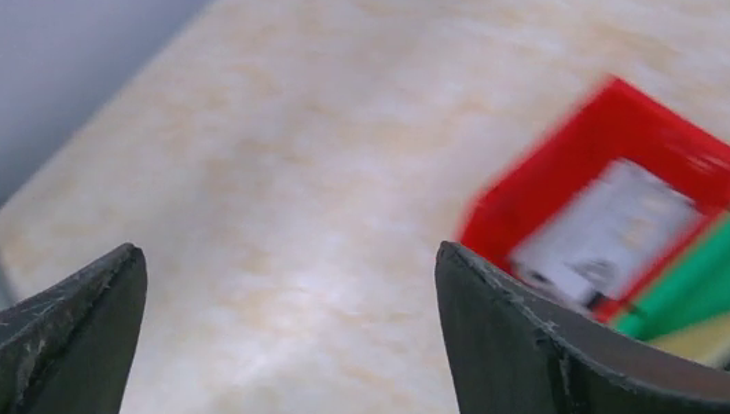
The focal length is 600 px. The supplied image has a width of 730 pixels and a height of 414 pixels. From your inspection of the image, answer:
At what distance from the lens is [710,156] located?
16.00 inches

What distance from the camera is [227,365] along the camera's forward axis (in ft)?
1.769

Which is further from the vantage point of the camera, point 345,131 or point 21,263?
point 21,263

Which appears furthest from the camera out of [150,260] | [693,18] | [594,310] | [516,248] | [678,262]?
[150,260]

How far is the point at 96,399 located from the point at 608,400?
8.9 cm

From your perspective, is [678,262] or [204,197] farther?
[204,197]

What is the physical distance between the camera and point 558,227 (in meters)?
0.476

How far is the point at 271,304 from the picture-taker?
21.58 inches

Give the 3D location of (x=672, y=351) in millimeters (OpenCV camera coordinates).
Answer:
(205, 96, 424)

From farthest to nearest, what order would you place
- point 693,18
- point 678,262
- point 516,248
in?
1. point 693,18
2. point 516,248
3. point 678,262

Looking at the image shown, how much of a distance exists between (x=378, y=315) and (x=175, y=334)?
0.671ft

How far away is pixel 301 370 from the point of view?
0.517m

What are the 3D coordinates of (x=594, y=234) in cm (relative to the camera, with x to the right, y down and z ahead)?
(16.9, 2.0, 46.0)

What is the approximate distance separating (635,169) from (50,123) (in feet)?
2.254

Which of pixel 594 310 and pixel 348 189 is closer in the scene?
pixel 594 310

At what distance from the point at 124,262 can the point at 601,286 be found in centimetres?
39.1

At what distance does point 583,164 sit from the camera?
48.2 cm

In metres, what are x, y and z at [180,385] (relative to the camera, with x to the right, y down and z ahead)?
(-0.172, 0.166, 0.546)

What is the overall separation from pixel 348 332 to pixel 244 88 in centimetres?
30.5

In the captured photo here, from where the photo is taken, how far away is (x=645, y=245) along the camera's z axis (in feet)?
1.471

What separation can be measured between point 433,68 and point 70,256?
17.66 inches

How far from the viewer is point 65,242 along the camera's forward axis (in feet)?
2.157

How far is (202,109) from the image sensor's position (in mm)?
668
